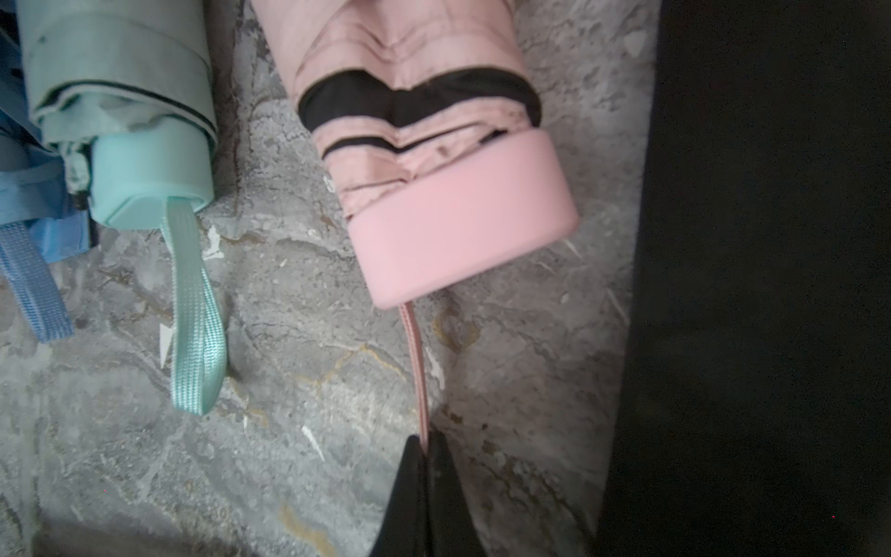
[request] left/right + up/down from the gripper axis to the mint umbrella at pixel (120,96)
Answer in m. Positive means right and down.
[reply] [-0.094, -0.091]
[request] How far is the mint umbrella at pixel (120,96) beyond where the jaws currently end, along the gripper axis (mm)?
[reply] 43
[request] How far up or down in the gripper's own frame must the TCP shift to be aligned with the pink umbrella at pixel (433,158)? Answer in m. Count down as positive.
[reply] -0.078
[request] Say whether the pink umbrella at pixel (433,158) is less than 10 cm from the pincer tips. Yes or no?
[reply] Yes.
